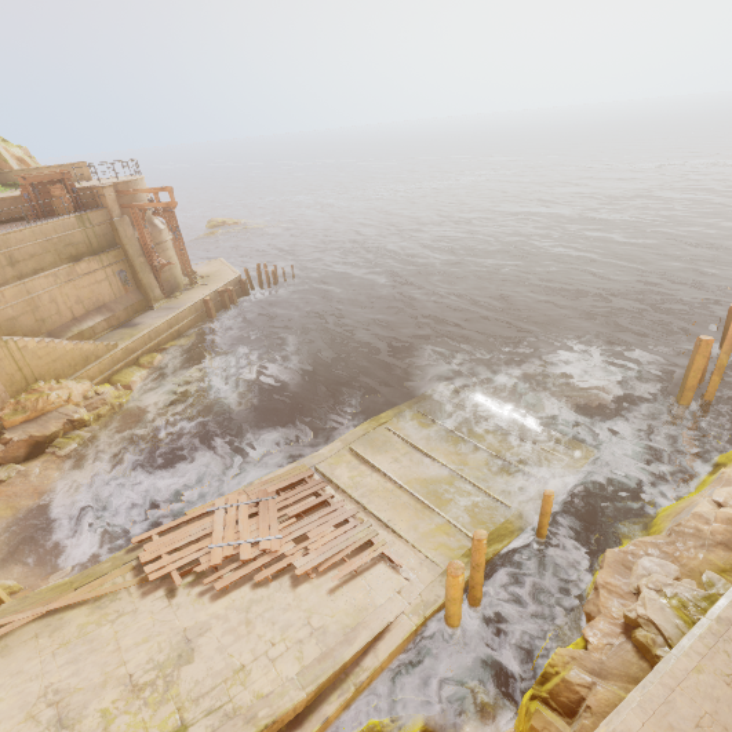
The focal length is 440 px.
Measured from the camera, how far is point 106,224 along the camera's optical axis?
82.9 ft

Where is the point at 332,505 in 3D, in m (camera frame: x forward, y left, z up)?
(13.35, 0.95, -4.15)

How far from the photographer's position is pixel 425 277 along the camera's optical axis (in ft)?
114

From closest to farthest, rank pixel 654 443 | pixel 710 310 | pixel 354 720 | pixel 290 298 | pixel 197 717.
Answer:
1. pixel 197 717
2. pixel 354 720
3. pixel 654 443
4. pixel 710 310
5. pixel 290 298

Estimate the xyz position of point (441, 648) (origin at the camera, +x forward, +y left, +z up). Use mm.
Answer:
(10430, -1816, -6665)

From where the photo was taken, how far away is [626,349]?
21.6 metres

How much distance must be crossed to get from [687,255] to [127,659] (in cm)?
4043

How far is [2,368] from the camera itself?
58.5 ft

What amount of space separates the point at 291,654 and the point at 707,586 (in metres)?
8.67

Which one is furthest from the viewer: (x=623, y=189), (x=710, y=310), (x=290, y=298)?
(x=623, y=189)

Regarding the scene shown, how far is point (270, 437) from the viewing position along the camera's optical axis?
18.7 m

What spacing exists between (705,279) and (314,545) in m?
31.1

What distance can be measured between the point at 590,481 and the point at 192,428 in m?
15.6

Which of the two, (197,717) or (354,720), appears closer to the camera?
(197,717)

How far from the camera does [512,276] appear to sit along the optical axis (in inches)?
1291

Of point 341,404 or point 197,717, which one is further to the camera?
point 341,404

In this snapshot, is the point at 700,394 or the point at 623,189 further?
the point at 623,189

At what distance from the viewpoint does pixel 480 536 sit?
9728 millimetres

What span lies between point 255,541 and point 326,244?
40.0m

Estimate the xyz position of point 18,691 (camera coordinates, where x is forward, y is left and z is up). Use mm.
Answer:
(8811, 6491, -6100)

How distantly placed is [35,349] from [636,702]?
22331mm

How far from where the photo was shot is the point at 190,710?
27.7ft

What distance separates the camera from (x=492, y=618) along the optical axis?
1095 centimetres
